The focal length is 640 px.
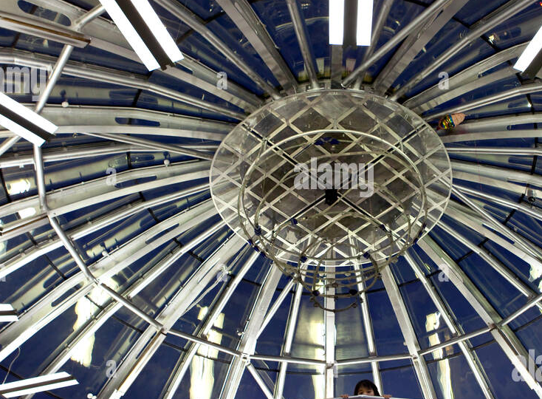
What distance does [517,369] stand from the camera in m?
23.4

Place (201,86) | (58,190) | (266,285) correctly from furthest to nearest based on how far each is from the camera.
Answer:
(266,285)
(58,190)
(201,86)

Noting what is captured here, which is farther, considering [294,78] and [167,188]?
[167,188]

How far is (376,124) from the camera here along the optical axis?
1666cm

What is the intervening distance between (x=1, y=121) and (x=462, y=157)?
12.8 meters

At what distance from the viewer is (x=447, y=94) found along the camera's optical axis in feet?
54.5

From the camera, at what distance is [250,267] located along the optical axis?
957 inches

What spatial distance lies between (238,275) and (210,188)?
6.14m

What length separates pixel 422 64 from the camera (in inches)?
661

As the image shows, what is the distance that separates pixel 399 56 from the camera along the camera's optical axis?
628 inches

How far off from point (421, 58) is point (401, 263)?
9.50m

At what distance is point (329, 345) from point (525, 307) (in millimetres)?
7803

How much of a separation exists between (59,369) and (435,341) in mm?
14135

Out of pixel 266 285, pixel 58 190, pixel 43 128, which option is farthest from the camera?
pixel 266 285

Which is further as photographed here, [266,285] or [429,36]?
[266,285]

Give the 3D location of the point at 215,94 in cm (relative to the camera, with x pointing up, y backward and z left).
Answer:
(276, -1708, 141)

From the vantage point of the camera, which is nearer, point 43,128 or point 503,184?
point 43,128

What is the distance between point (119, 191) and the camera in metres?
20.1

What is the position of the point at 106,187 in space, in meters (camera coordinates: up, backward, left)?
(0.37, -20.39, 5.03)

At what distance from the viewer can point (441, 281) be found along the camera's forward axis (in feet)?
77.6

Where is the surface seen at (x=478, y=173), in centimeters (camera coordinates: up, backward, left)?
(80, -1902, -632)

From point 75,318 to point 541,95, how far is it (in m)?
17.6

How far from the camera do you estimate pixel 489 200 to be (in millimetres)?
20516
